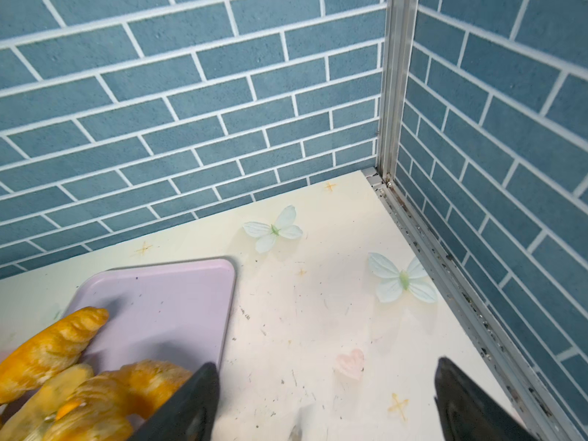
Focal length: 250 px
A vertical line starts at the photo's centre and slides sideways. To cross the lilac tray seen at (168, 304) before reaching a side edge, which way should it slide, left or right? Left
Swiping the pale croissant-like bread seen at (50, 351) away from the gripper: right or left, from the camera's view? Left
